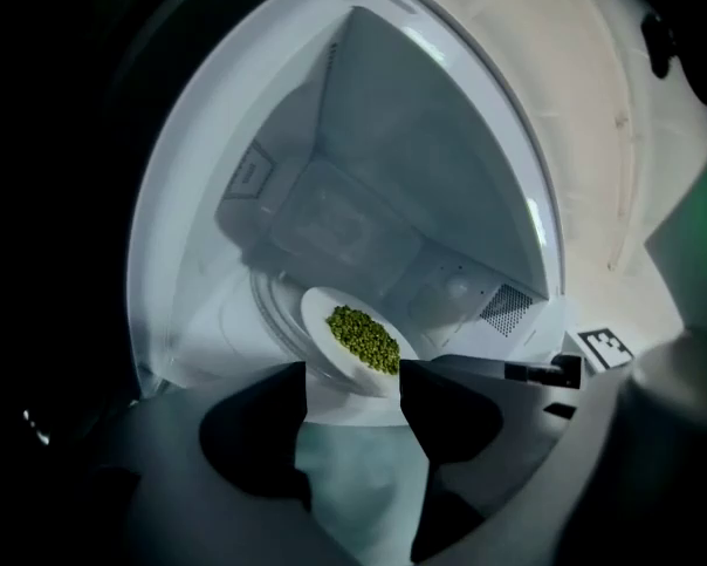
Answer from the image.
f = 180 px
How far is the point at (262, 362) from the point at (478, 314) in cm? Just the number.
25.5
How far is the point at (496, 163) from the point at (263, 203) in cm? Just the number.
26.6
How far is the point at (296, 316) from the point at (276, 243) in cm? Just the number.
19.2
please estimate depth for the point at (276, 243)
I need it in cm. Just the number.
29.8
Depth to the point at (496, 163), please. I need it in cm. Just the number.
6.7
